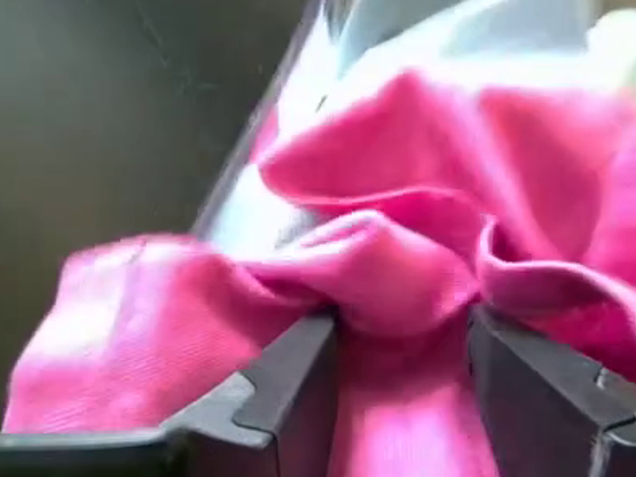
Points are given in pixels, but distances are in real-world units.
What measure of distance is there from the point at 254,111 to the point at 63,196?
7.3 centimetres

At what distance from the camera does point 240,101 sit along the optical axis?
0.198 metres

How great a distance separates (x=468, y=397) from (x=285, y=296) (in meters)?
0.042

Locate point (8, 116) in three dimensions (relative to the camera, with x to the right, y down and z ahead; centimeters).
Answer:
(-10.5, -4.2, 18.6)

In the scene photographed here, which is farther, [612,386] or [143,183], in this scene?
[143,183]

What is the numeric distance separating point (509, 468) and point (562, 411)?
24mm

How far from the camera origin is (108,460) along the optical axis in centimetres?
3.5

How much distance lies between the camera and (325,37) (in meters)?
0.201

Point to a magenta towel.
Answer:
(368, 251)

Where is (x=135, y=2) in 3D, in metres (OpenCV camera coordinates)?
(-0.066, -0.087, 0.195)

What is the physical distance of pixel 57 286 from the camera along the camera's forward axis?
183mm

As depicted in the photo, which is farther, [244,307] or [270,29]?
[270,29]

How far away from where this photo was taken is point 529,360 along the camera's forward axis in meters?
0.074

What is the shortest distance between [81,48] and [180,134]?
0.149 feet

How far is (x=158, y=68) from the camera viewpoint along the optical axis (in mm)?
195

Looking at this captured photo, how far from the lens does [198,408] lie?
2.56 inches

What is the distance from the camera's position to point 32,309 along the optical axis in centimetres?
18.2

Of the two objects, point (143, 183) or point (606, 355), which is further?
point (143, 183)
